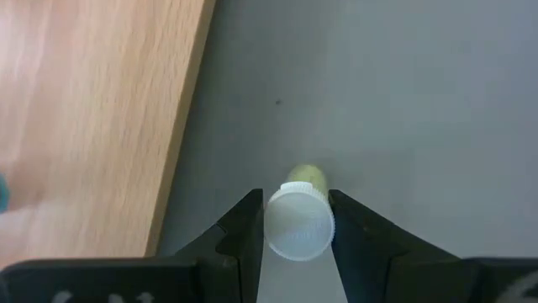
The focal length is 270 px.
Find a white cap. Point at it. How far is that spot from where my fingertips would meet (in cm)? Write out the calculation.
Where the fingertips would meet: at (296, 202), depth ≈ 11.0 cm
White cap: at (299, 218), depth ≈ 9.5 cm
Ahead = object depth - fingertip depth = 9.5 - 11.0 = -1.5 cm
Right of the fingertips ≈ 0.0 cm
Down from the fingertips ≈ 0.3 cm
Total distance = √(ahead² + right² + down²) = √((-1.5)² + 0.0² + 0.3²) = 1.5 cm
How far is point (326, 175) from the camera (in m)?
0.158
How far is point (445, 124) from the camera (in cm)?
15.3
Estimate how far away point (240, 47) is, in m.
0.154
